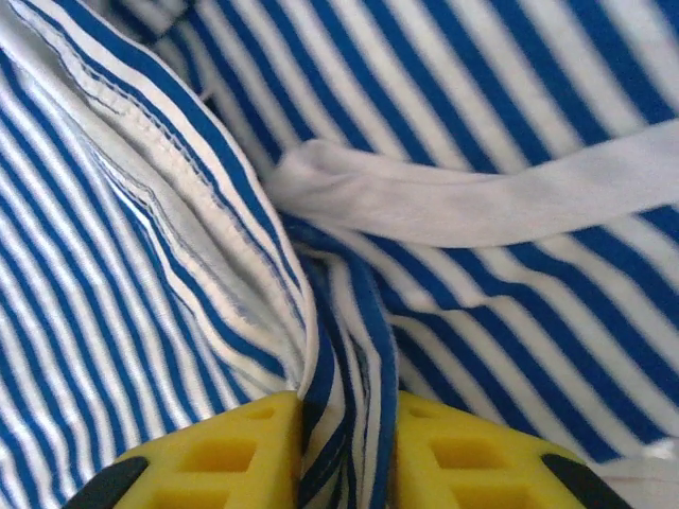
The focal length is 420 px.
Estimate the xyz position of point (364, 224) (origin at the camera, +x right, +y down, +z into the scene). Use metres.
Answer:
(0.007, -0.007, 0.097)

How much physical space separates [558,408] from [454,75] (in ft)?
0.247

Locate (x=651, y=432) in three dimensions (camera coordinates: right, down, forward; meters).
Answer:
(0.065, 0.036, 0.084)

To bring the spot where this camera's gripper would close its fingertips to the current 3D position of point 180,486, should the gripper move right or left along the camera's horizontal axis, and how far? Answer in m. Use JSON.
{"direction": "left", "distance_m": 0.023}

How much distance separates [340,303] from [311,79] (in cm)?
5.3

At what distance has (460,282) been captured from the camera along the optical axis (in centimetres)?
9.3

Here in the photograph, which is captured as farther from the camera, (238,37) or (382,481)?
(238,37)

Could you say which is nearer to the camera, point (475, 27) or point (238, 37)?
point (475, 27)

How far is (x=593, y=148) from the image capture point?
79 mm

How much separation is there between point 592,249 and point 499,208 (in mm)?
20

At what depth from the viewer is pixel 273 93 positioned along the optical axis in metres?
0.103

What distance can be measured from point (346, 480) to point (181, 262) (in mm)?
65

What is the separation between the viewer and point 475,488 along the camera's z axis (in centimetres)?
5.7

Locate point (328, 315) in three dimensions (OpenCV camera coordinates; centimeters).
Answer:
(-0.1, 1.3, 9.2)

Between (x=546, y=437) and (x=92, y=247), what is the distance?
0.426ft

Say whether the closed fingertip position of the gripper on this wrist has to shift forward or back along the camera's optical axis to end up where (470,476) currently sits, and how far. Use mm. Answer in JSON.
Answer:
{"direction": "back", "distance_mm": 35}

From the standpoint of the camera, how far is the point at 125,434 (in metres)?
0.128

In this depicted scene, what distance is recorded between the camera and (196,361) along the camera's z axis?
11.5 cm

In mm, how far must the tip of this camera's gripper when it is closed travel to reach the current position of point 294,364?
16

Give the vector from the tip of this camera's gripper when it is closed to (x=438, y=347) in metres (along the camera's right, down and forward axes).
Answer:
(0.023, -0.013, 0.006)

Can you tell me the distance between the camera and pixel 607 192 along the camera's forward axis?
0.079m

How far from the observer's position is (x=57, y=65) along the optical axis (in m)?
0.109

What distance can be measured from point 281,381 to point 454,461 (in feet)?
0.152

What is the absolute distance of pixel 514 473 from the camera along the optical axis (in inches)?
2.29
